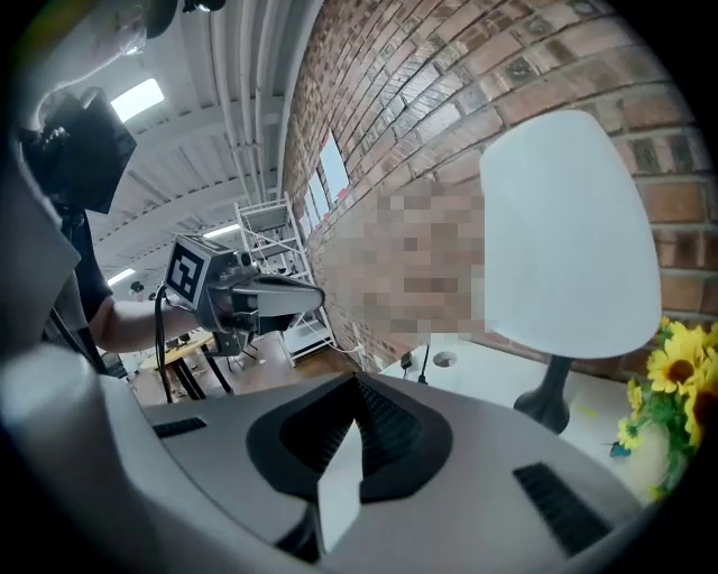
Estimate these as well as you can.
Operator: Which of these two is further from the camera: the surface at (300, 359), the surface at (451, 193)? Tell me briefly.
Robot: The surface at (300, 359), I'd say.
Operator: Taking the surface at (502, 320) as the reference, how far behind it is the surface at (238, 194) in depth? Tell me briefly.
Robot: 216.9 centimeters behind.
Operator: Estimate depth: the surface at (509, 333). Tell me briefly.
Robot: Around 10.9 centimeters.
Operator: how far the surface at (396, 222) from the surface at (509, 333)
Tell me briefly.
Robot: Just about 44.7 centimeters.
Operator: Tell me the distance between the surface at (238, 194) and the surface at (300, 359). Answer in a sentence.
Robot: It's about 278.7 centimeters.
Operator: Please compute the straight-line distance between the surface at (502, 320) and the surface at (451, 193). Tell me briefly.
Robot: Straight line: 30.9 centimeters.
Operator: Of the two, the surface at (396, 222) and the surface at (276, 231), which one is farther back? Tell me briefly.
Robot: Farther: the surface at (276, 231)
